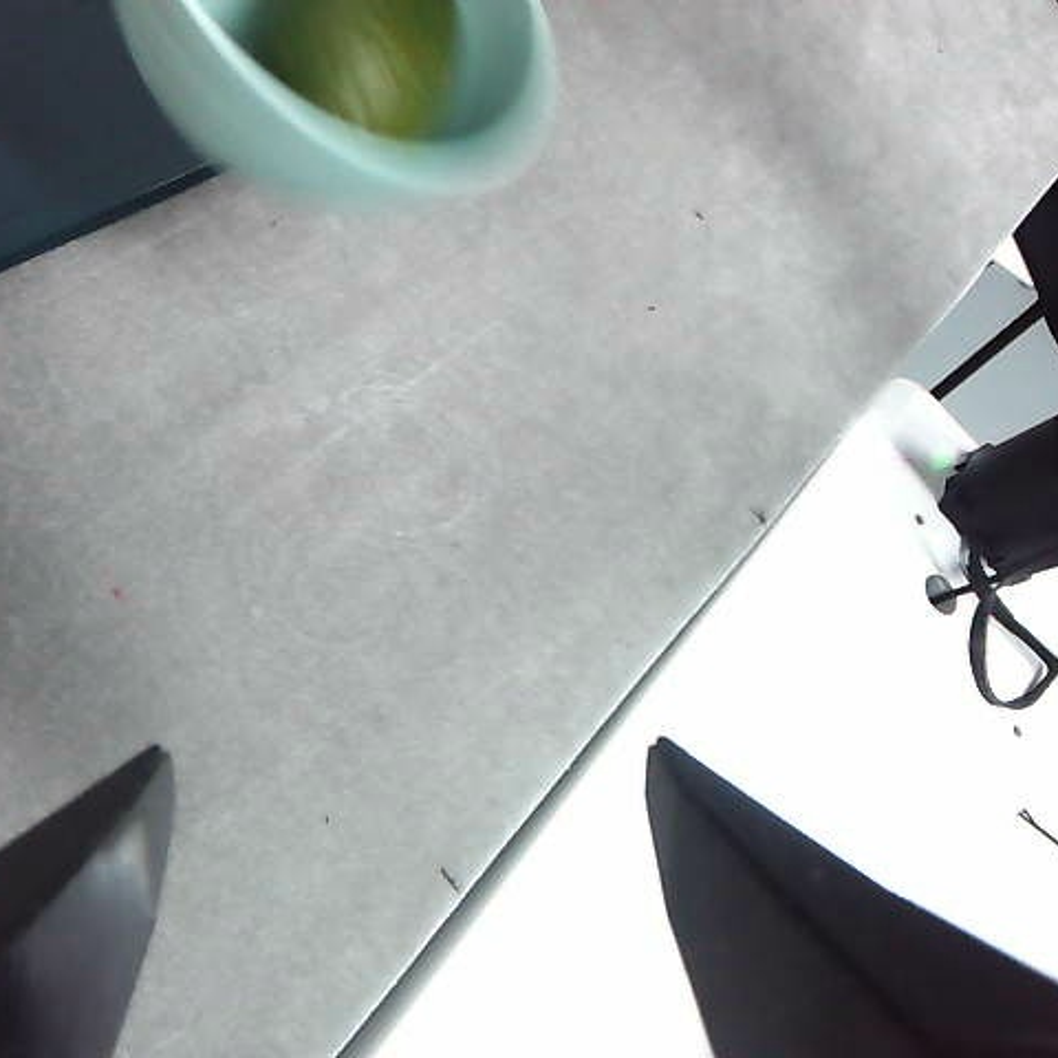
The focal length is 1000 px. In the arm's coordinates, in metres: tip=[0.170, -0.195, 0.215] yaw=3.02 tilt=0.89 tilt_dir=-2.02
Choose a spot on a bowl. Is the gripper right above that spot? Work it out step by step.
Bowl: pixel (351, 155)
Spot straight below the gripper: (164, 923)
Gap right in the image ≈ 0.002 m
Gap up in the image ≈ 0.153 m
Image right, in the arm's axes = (cos(yaw), sin(yaw)) = (cos(3.02), sin(3.02)) = (-0.993, 0.121)
Image up, in the arm's axes = (-sin(yaw), cos(yaw)) = (-0.121, -0.993)
Move = gap right × image right + gap up × image up = 0.002 × (-0.993, 0.121) + 0.153 × (-0.121, -0.993) = (-0.020, -0.152) m
New position = tip + move = (0.170, -0.195) + (-0.020, -0.152) = (0.150, -0.347) m
Distance to move = √((-0.020)² + (-0.152)²) = 0.153 m
Lined up (within 0.02 m)? 0.153 ≥ 0.02, so no
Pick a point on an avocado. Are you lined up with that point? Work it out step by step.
Avocado: pixel (364, 58)
Spot straight below the gripper: (164, 923)
Gap right in the image ≈ 0.010 m
Gap up in the image ≈ 0.206 m
Image right, in the arm's axes = (cos(yaw), sin(yaw)) = (cos(3.02), sin(3.02)) = (-0.993, 0.121)
Image up, in the arm's axes = (-sin(yaw), cos(yaw)) = (-0.121, -0.993)
Move = gap right × image right + gap up × image up = 0.010 × (-0.993, 0.121) + 0.206 × (-0.121, -0.993) = (-0.035, -0.203) m
New position = tip + move = (0.170, -0.195) + (-0.035, -0.203) = (0.135, -0.398) m
Distance to move = √((-0.035)² + (-0.203)²) = 0.206 m
Lined up (within 0.02 m)? 0.206 ≥ 0.02, so no
